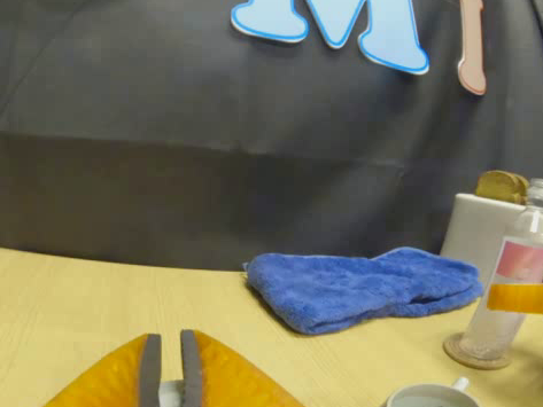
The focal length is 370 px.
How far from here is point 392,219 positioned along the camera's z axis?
0.64 meters

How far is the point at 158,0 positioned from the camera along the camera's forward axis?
428 millimetres

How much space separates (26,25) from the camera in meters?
0.36

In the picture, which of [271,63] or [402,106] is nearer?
[271,63]

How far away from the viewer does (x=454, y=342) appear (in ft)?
1.19

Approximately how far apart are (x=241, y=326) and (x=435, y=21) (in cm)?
72.9

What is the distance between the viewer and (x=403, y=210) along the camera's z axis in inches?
25.54

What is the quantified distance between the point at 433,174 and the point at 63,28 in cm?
68.5

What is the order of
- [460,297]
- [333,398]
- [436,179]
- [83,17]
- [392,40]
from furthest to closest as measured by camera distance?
[436,179]
[392,40]
[460,297]
[83,17]
[333,398]

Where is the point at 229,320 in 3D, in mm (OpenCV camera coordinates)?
(-40, 143, 377)

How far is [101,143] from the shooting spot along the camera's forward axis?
1.422ft

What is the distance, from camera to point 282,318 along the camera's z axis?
0.39m

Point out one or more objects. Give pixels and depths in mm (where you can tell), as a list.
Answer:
- small white teapot lid [170, 399]: 92 mm
- bottle [513, 272]

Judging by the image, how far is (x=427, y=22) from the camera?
24.29 inches

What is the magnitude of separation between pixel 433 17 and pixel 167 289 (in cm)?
75.5

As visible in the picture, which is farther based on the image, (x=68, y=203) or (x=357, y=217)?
(x=357, y=217)

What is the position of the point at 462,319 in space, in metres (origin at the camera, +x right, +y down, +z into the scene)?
(0.279, 0.180, 0.443)

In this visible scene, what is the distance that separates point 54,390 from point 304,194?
45.1 cm
